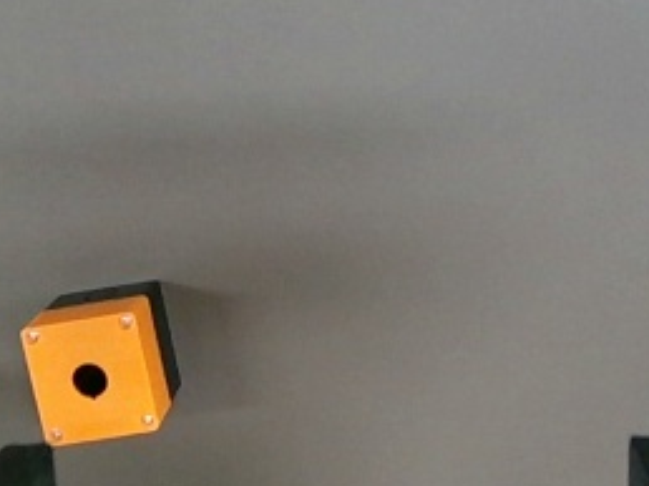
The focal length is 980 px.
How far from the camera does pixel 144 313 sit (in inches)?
24.95

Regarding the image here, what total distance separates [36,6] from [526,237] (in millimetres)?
355

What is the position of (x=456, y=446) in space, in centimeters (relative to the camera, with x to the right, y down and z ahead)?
(9.2, 13.9, 69.3)

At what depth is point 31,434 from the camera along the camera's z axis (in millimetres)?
715

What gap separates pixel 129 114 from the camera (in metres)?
0.65

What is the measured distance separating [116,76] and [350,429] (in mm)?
287

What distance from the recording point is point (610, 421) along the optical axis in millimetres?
677

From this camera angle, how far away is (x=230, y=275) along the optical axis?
2.204ft

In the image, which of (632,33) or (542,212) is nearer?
(632,33)

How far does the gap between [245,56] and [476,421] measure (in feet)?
0.96

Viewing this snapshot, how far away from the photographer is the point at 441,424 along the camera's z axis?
68.9 cm

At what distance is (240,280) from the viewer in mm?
672

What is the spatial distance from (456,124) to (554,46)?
8.1 centimetres

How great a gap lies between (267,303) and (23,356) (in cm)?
17.2

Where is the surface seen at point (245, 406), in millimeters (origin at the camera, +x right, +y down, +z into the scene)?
(-53, 110, 697)

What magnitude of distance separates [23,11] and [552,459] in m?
0.47

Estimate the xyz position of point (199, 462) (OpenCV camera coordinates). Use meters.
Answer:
(-0.084, 0.149, 0.712)

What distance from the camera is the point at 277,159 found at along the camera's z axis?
0.65m

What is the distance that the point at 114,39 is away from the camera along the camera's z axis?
0.63 m
